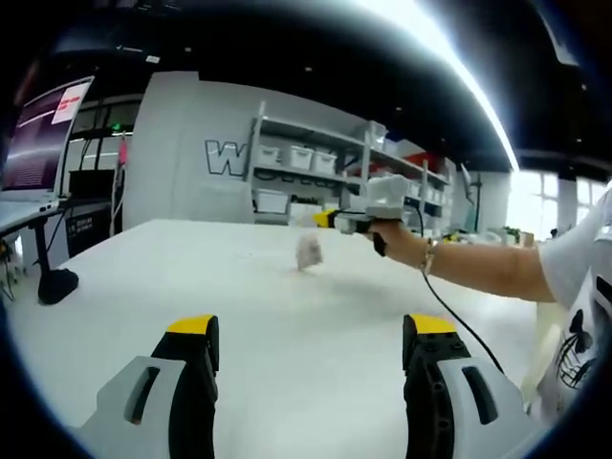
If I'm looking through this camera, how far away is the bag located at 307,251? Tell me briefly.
Estimated at 0.42 m.
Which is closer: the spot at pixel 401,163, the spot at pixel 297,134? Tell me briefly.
The spot at pixel 297,134 is nearer.
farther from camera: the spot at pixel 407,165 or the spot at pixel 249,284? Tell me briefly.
The spot at pixel 407,165 is the more distant one.
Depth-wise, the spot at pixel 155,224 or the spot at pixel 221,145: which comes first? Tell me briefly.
The spot at pixel 155,224, by the look of it.
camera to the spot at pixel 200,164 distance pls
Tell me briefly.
Close to 2.83 m.
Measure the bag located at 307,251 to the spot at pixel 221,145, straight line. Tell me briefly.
About 3.26 m apart.
